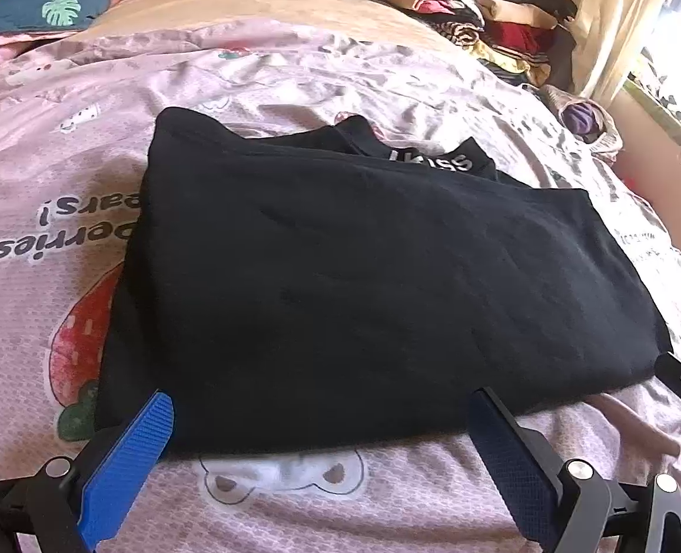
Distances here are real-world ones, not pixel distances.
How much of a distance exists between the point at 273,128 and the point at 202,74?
15.6 centimetres

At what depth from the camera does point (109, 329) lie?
138 mm

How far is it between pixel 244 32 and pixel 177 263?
45.3cm

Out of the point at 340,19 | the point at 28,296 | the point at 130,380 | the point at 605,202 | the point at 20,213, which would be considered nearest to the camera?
the point at 130,380

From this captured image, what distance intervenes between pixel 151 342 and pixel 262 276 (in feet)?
0.20

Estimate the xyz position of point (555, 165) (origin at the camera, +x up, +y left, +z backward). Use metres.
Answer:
(0.168, -0.324, -0.457)

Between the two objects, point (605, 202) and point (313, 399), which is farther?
point (605, 202)

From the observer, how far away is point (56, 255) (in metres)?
0.17

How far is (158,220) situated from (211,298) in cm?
5.1

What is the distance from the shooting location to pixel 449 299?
0.19 meters

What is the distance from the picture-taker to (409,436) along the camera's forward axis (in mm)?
151

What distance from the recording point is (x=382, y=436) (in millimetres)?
147

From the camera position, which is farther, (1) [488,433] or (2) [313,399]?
(2) [313,399]

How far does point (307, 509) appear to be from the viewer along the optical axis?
0.403 ft

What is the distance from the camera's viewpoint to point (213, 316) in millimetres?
151

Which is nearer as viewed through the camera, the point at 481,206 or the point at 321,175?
the point at 321,175

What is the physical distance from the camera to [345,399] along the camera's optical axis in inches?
5.91

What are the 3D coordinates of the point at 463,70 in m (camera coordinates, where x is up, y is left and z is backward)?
(0.398, -0.243, -0.594)

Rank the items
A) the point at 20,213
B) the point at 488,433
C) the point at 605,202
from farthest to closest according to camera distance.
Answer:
the point at 605,202 → the point at 20,213 → the point at 488,433

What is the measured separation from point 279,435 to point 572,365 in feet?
0.55

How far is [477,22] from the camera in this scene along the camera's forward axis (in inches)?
49.11

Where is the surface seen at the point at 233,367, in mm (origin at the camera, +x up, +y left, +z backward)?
(-38, 45, -144)

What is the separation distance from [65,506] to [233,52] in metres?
0.54
